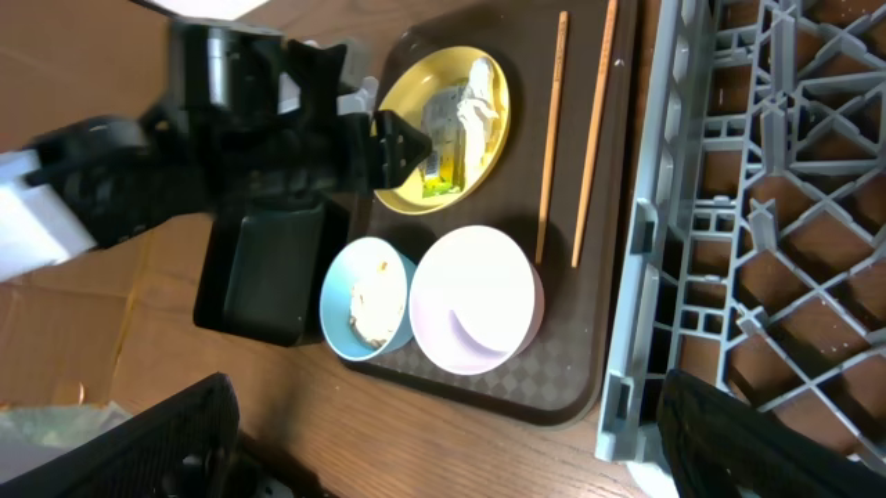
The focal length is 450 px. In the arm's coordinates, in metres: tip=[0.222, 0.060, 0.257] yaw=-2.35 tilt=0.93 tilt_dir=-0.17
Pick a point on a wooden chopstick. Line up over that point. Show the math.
Wooden chopstick: at (598, 105)
Where the gripper would land: (679, 392)
Error right in the image ≈ -0.031 m
Error up in the image ≈ 0.226 m
Image right, in the arm's axes = (cos(yaw), sin(yaw)) = (cos(-2.35), sin(-2.35)) = (-0.703, -0.711)
Image up, in the arm's axes = (-sin(yaw), cos(yaw)) = (0.711, -0.703)
Move = error right * image right + error up * image up = -0.031 * (-0.703, -0.711) + 0.226 * (0.711, -0.703) = (0.182, -0.137) m
New position = tip + move = (0.222, 0.060) + (0.182, -0.137) = (0.404, -0.077) m
Distance to move = sqrt(0.182^2 + (-0.137)^2) = 0.228 m
Lined up to begin with (within 0.02 m)? 0.228 >= 0.02, so no
